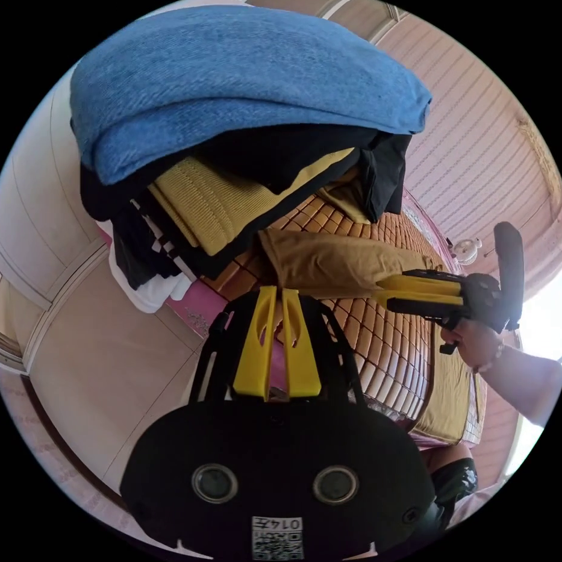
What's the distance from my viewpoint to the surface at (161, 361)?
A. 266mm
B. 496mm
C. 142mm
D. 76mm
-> B
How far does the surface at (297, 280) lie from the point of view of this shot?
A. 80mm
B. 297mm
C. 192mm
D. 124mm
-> C
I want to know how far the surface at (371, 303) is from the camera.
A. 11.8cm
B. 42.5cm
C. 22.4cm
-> C
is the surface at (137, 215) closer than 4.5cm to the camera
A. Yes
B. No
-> B
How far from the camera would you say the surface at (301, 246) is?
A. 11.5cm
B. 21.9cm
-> B
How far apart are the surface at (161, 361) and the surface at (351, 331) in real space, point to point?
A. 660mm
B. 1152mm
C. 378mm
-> A
